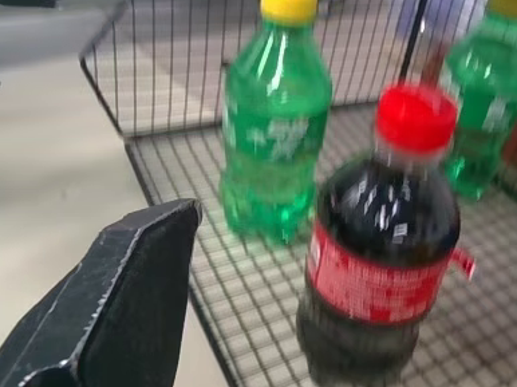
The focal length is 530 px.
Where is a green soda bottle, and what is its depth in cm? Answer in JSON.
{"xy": [279, 85], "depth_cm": 27.7}
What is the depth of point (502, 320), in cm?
32.5
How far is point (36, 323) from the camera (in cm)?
6.2
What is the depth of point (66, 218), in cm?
34.2
